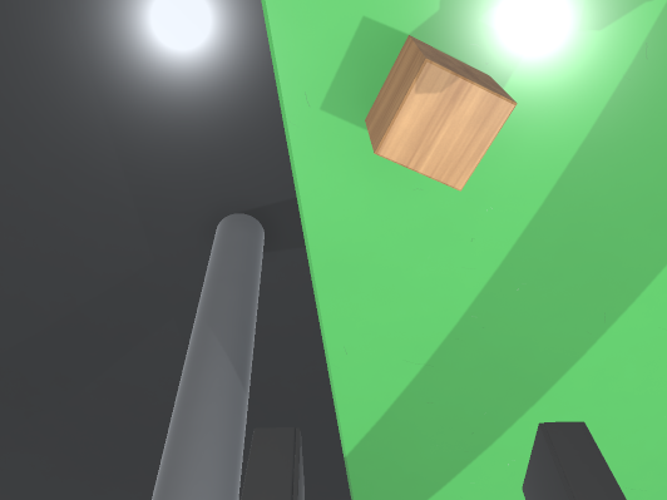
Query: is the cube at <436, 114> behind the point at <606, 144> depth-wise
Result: nope
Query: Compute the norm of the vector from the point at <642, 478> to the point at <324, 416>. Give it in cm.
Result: around 97 centimeters
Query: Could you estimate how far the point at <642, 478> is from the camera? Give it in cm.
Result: around 46 centimeters
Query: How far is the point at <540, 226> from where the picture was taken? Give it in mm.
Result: around 334 millimeters
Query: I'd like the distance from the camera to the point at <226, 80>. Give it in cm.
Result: around 95 centimeters
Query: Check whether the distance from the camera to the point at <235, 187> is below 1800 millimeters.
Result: yep
